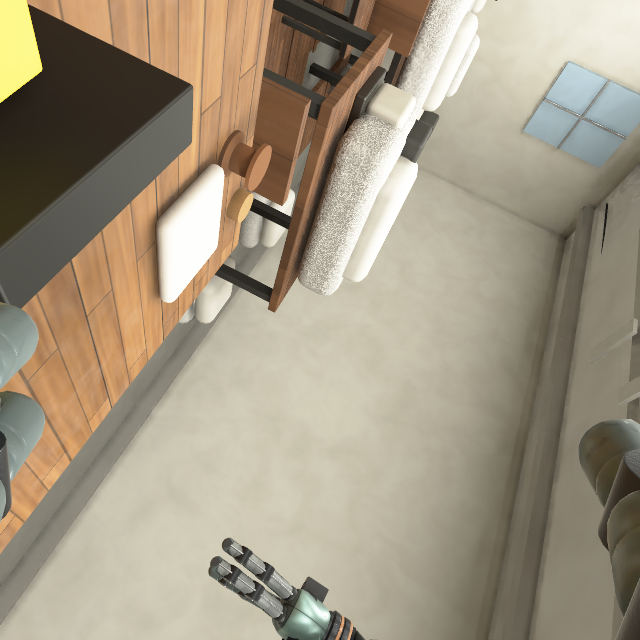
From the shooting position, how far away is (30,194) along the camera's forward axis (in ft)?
0.621

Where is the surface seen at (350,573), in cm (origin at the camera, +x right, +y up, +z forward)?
(21.4, -177.6, 360.2)

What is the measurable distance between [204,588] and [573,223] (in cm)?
528.8

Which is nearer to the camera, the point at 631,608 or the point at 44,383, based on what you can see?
the point at 631,608

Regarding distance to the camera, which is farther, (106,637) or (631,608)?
(106,637)

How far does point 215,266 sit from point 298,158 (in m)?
3.980

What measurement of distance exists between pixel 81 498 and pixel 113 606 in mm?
702

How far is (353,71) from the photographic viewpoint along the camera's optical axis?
6.719 feet

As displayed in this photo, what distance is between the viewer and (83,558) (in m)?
3.288

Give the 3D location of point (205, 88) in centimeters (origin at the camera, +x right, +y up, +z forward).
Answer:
(-16.6, 33.6, 74.7)

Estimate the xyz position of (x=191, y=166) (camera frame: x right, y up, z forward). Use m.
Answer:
(-0.207, 0.248, 0.829)

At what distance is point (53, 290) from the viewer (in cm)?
62.8

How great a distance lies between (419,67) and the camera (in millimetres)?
3126

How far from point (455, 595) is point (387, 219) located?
2.841 meters

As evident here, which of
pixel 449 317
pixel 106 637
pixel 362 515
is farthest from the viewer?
pixel 449 317

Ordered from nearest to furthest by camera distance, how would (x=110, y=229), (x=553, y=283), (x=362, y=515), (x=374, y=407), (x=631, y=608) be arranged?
(x=631, y=608) < (x=110, y=229) < (x=362, y=515) < (x=374, y=407) < (x=553, y=283)

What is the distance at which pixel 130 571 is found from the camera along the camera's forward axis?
3309mm

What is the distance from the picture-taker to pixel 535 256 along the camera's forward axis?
5809 millimetres

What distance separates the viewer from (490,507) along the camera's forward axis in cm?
409.7

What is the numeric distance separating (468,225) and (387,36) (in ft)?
12.592

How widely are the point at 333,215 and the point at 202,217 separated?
158.2 centimetres

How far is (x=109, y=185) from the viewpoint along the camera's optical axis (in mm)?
217
